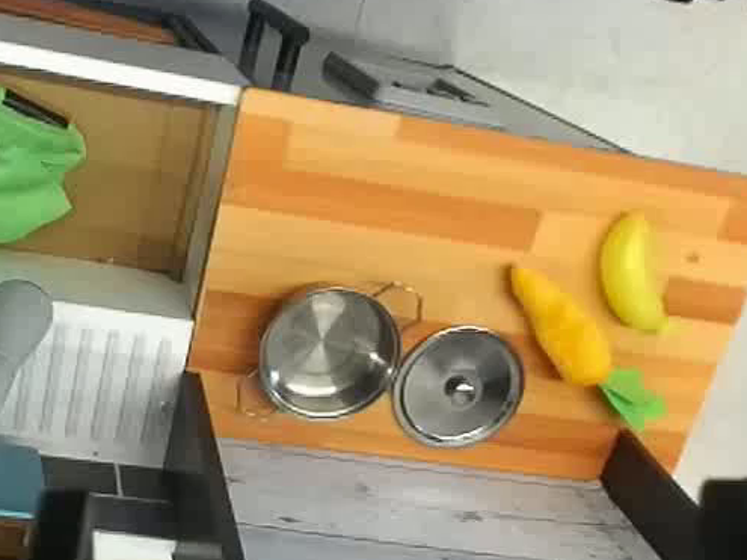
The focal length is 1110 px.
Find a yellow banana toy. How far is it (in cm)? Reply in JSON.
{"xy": [628, 283], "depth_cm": 78.9}
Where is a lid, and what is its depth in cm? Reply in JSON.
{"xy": [461, 376], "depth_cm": 80.7}
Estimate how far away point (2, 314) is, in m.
0.603
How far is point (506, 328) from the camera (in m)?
0.802
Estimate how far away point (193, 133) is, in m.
0.810
